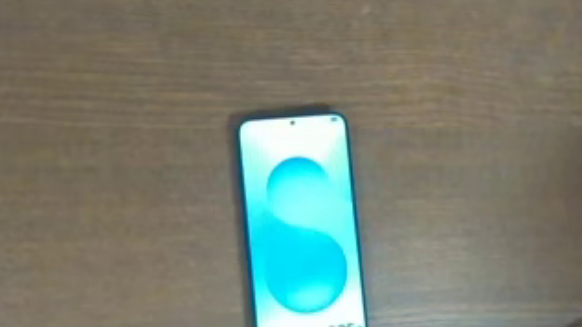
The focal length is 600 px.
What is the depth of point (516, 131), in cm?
43.8
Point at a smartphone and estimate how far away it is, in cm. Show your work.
Location: (292, 147)
Edges: (248, 240), (357, 230)
Apparent size = sqrt((357 - 248)^2 + (240 - 230)^2) = 109 px
Physical size ≈ 7.4 cm
Distance = focal length * physical size / apparent size = 600 * 7.4 / 109 = 40.7 cm
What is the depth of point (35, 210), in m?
0.373
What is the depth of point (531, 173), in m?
0.438
